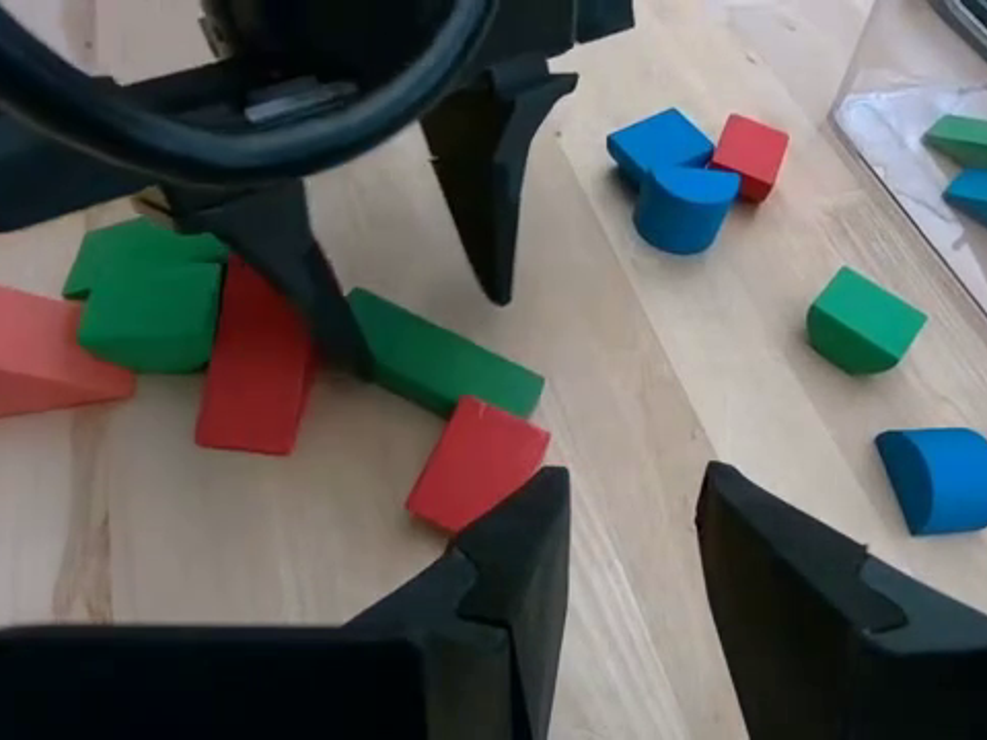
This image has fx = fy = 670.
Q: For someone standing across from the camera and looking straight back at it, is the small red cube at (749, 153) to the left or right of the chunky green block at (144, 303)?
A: left
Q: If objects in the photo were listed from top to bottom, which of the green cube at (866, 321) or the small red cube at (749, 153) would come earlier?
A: the small red cube
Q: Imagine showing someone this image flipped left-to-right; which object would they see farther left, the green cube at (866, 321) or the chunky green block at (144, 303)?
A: the green cube
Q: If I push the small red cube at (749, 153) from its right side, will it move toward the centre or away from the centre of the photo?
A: toward the centre
